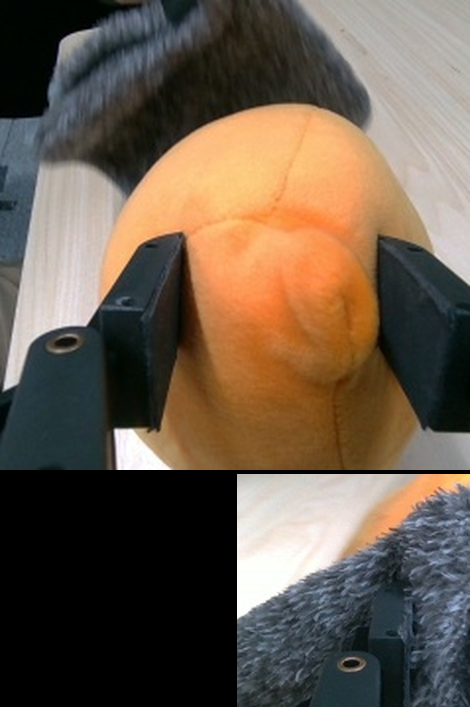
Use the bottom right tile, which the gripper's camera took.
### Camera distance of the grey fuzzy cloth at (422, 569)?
About 9.5 cm

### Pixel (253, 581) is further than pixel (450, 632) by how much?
About 16.1 cm

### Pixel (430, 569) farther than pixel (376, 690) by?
About 3.0 cm

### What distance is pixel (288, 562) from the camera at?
About 26.1 cm

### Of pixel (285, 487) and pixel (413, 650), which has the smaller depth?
Pixel (413, 650)

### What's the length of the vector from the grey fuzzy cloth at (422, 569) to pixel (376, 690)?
About 4.2 cm

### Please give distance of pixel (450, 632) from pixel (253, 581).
About 18.5 cm

